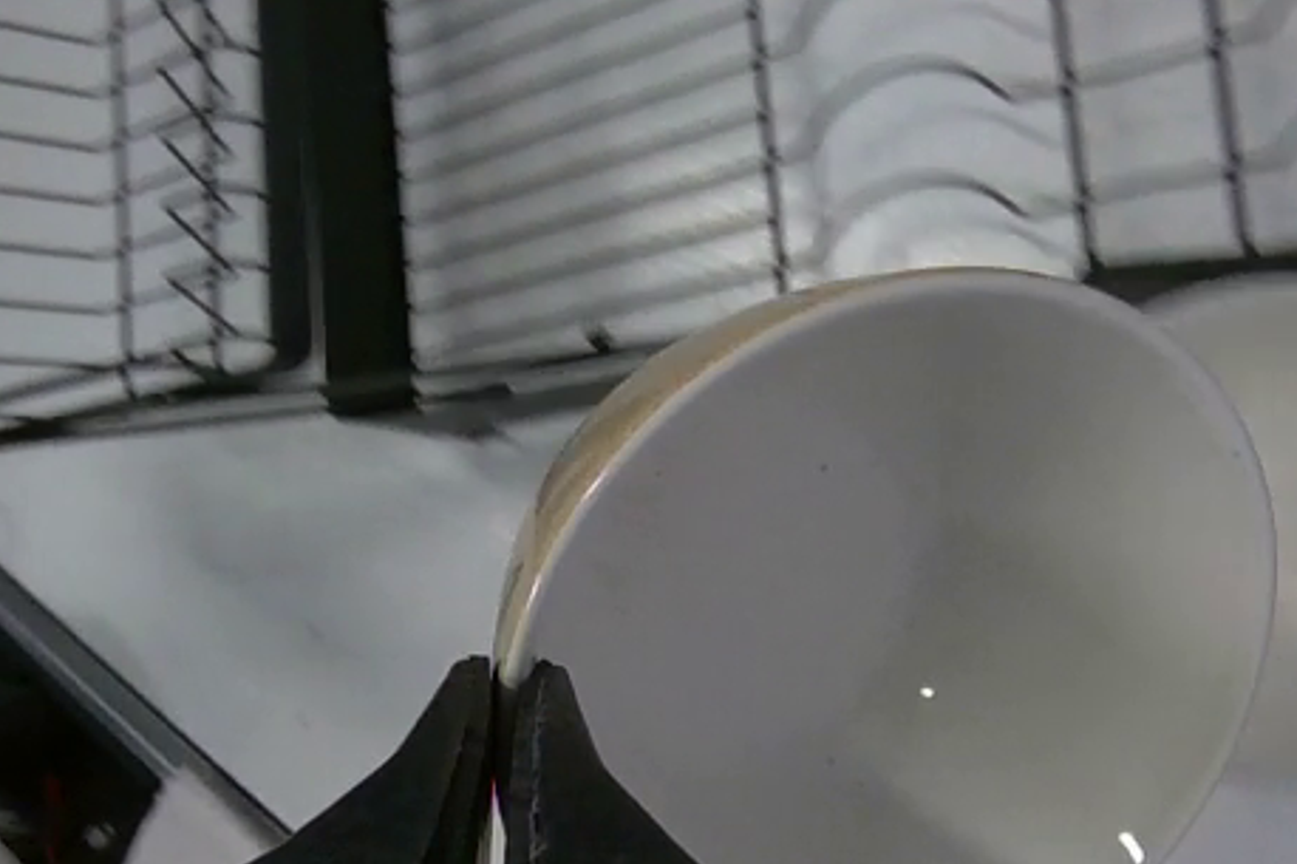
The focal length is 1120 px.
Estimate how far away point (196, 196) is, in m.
0.52
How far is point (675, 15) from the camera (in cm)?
38.9
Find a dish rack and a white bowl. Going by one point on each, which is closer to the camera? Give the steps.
Dish rack: at (412, 148), depth ~ 45.1 cm
White bowl: at (899, 573), depth ~ 16.8 cm
Depths: 16.8 < 45.1
Closer: white bowl
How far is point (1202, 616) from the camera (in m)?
0.15
